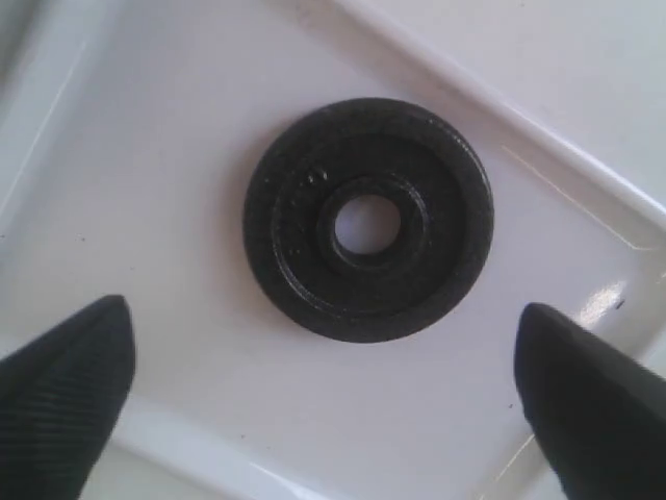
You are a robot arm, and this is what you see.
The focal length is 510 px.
the black disc grasp width: 10 cm
camera range to the black disc: 19 cm
